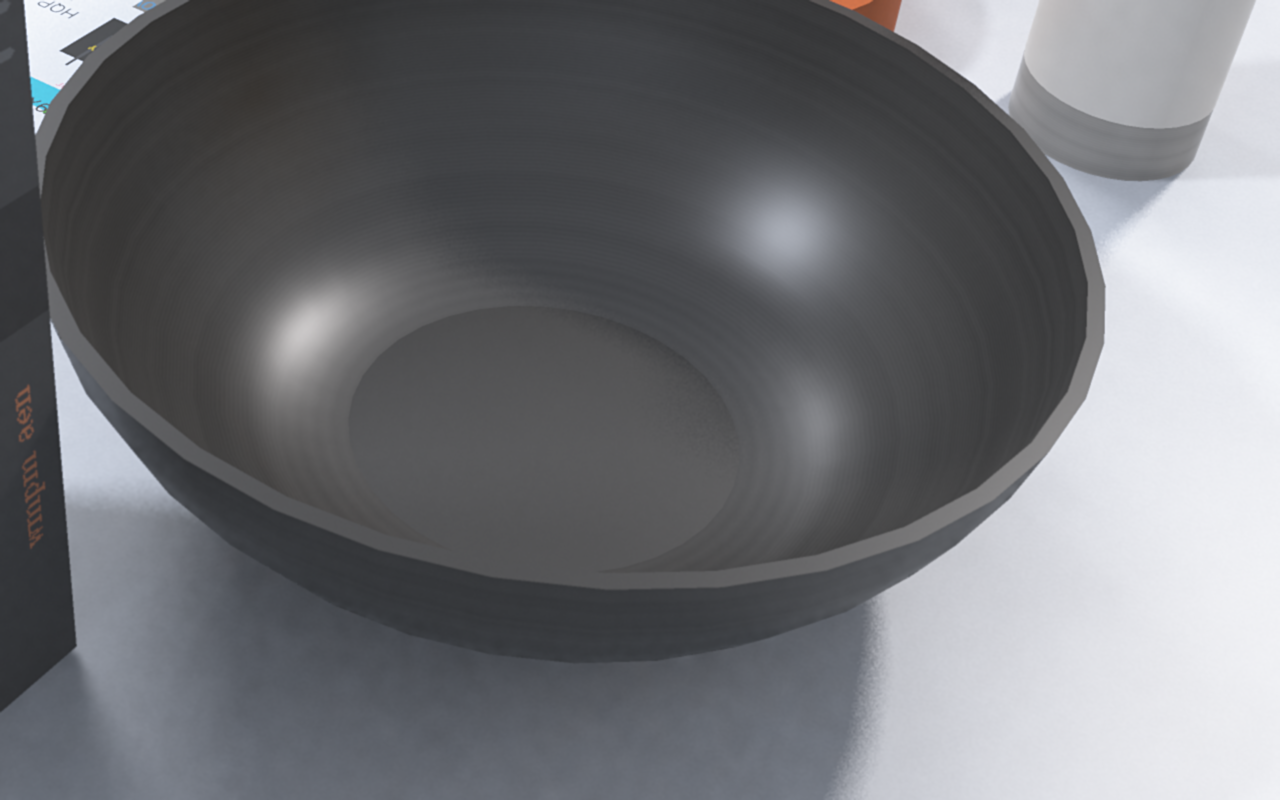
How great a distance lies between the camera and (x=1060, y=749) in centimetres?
32.7

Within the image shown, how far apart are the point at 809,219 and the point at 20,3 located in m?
0.190

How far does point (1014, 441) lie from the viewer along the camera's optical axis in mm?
321

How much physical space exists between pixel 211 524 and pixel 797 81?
0.165m

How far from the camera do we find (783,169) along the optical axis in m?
0.396

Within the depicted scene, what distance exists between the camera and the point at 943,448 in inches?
13.52

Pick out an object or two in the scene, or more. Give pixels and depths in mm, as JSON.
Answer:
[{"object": "bowl", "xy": [565, 305], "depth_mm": 391}]

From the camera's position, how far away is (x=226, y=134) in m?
0.369

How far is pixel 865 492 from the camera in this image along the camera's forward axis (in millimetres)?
348

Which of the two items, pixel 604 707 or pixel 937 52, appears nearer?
pixel 604 707

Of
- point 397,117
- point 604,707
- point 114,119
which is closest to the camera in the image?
point 604,707

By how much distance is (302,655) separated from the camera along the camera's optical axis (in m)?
0.320

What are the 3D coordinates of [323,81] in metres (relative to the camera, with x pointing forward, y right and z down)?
(0.384, -0.062, -0.062)

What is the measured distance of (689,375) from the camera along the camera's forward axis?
0.380 m

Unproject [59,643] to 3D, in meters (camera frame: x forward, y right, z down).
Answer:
(0.309, -0.092, 0.038)

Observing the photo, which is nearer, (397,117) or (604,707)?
(604,707)

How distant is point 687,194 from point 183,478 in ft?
0.508

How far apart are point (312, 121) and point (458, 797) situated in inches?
5.71
